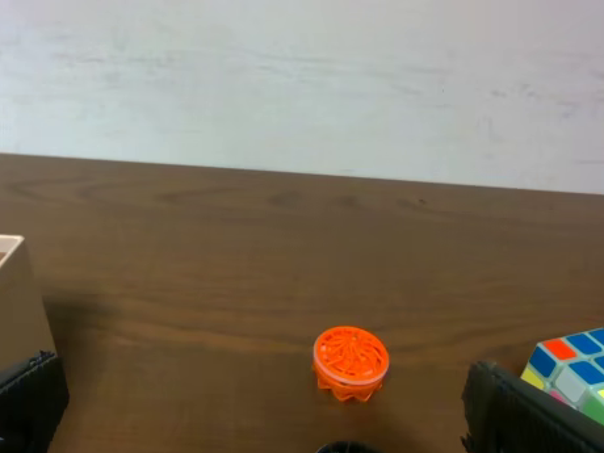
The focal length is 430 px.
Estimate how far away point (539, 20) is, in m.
0.492
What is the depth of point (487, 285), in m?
0.409
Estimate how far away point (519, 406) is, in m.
0.075
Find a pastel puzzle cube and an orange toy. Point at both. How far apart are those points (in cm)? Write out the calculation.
Pastel puzzle cube: at (590, 372), depth ≈ 24.7 cm
Orange toy: at (351, 363), depth ≈ 28.8 cm
Gap across the image ≈ 13.2 cm
Depth gap = 28.8 - 24.7 = 4.1 cm
Straight-line distance = sqrt(gap across the image^2 + depth gap^2) = sqrt(13.2^2 + 4.1^2) = 13.8 cm
